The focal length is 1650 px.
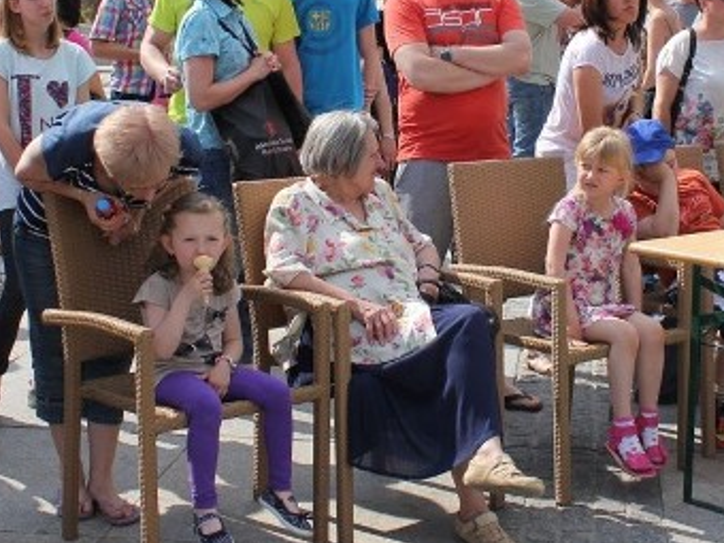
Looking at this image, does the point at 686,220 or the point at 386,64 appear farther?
the point at 386,64

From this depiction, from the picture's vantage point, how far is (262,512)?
5.33m

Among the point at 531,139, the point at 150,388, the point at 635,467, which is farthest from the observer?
the point at 531,139

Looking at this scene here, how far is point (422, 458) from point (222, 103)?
1.80m

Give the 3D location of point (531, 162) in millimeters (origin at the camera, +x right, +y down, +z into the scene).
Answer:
(629, -403, 6100)

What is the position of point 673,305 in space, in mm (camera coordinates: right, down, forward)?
(1145, 125, 6036)

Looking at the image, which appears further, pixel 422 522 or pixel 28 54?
pixel 28 54

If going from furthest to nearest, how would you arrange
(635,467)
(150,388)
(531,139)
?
(531,139) > (635,467) > (150,388)

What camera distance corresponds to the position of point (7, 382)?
23.1 feet

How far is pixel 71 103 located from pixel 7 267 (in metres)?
0.72

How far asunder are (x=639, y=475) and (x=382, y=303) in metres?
1.07

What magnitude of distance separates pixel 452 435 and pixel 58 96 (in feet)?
7.59

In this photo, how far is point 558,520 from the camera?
517 cm

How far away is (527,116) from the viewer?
29.7 feet

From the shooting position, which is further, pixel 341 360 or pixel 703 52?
pixel 703 52

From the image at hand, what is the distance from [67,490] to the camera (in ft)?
16.3

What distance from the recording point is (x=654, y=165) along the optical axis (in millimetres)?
6060

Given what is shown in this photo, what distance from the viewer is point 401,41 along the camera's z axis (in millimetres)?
6442

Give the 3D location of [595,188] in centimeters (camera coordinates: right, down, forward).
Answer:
(80, -29, 566)

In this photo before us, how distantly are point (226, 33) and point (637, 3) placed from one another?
1.89 m

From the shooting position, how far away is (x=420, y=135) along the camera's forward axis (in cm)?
656

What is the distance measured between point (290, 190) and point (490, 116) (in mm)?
1481

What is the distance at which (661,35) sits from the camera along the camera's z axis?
330 inches
